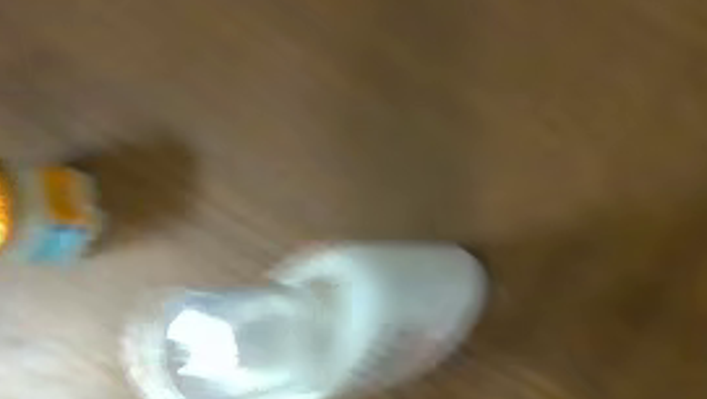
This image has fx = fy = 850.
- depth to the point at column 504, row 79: 31.5 cm
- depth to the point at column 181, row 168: 37.4 cm
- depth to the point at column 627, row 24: 29.6 cm
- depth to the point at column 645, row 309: 28.6 cm
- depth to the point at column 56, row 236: 37.3 cm
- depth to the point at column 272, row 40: 35.9 cm
